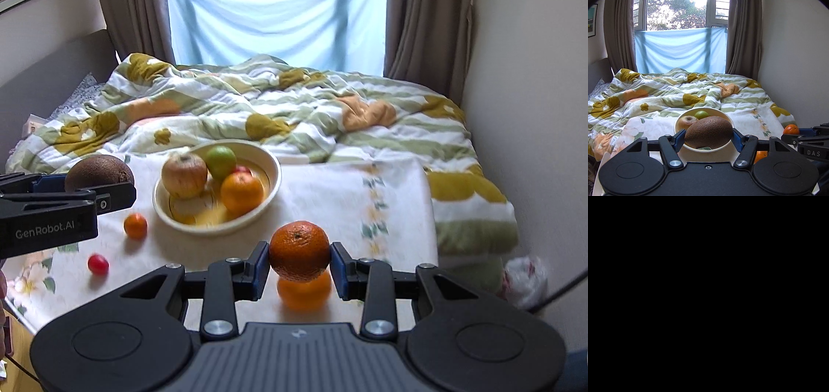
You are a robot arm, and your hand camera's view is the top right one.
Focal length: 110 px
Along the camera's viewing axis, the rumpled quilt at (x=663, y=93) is 0.871 m out.
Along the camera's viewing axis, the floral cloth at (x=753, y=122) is 0.418 m out.
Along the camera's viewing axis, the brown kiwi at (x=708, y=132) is 0.118 m out.
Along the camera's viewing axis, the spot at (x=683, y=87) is 1.038 m out.
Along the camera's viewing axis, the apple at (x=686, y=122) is 0.313 m out.
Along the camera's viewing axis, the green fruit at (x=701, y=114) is 0.369 m out.
